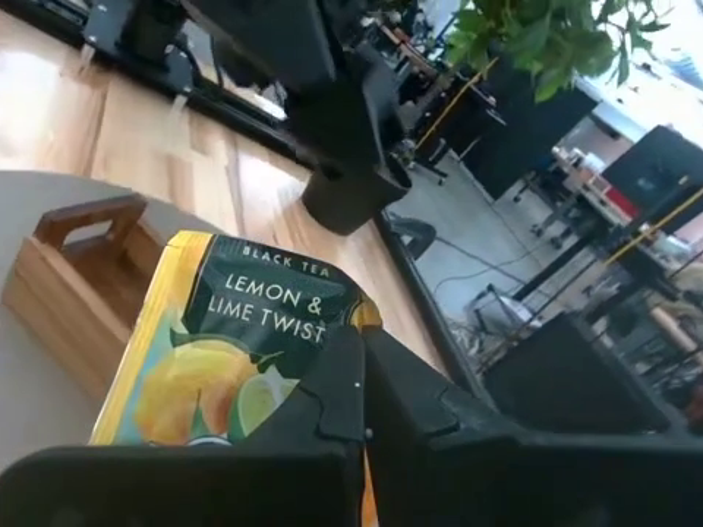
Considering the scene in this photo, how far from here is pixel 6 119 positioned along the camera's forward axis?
13.63 inches

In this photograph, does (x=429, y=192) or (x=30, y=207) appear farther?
(x=429, y=192)

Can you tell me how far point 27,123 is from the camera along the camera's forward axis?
35.9 centimetres

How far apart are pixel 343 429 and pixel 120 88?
54.0cm

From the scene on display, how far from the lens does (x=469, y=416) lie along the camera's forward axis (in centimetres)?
6.7

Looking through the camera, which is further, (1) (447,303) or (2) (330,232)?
(1) (447,303)

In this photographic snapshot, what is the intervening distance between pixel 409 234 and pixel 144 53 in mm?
414

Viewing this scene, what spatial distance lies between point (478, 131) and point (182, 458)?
5018 millimetres

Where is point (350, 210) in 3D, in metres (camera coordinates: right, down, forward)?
(-0.002, -0.063, 0.567)

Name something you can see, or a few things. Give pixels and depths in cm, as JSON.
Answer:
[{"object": "tea packet", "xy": [224, 352], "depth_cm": 11.2}]

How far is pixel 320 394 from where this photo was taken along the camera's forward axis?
2.81 inches

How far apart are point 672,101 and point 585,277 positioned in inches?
83.03

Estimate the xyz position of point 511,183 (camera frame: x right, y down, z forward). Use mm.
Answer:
(1692, -849, 5203)

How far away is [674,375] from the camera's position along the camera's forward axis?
271.3 cm

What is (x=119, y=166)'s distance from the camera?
15.73 inches

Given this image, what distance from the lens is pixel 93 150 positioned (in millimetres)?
391

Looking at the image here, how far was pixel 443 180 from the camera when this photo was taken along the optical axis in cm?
502.5

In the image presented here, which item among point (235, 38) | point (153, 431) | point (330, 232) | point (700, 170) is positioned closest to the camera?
point (153, 431)
